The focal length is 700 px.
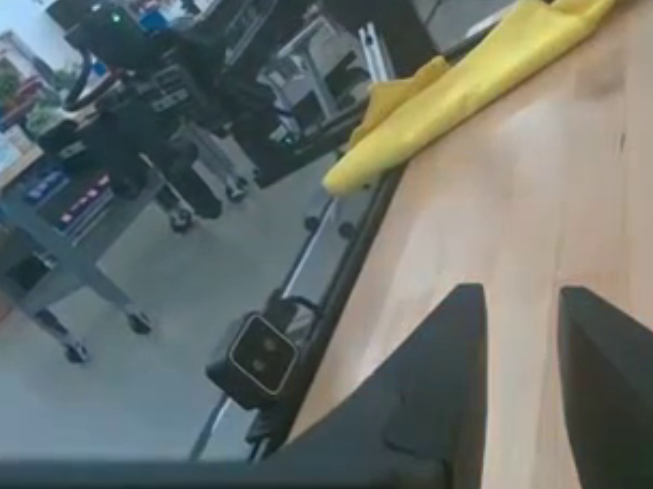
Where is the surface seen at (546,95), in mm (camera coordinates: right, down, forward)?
(194, -132, 588)

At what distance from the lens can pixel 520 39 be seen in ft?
2.201

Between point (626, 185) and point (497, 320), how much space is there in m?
0.118

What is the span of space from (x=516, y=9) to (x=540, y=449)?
0.535 meters

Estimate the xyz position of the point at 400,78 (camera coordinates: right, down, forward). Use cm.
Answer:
(8.6, -19.0, 78.7)

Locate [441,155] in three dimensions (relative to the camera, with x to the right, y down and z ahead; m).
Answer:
(0.109, -0.084, 0.650)

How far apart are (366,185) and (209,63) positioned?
34.3 cm

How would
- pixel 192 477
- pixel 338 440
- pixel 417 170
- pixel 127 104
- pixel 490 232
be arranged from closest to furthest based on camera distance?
1. pixel 192 477
2. pixel 338 440
3. pixel 490 232
4. pixel 417 170
5. pixel 127 104

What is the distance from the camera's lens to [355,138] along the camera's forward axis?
727mm

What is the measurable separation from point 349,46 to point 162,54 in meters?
0.258

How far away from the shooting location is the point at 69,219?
3.825 metres

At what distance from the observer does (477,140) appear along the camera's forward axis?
0.617 metres

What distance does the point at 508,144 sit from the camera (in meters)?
0.566

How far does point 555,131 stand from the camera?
52.5 centimetres

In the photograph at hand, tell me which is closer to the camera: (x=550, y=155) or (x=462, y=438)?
(x=462, y=438)

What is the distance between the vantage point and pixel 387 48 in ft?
2.543

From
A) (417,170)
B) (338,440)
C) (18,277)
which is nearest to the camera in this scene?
(338,440)

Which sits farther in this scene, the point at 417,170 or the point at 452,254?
the point at 417,170

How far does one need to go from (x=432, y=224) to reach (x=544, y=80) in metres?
0.191

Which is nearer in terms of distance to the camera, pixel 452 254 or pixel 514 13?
pixel 452 254

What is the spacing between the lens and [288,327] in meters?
0.526

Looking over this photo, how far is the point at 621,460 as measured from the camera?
0.075 meters

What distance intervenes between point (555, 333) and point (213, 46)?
2.344ft
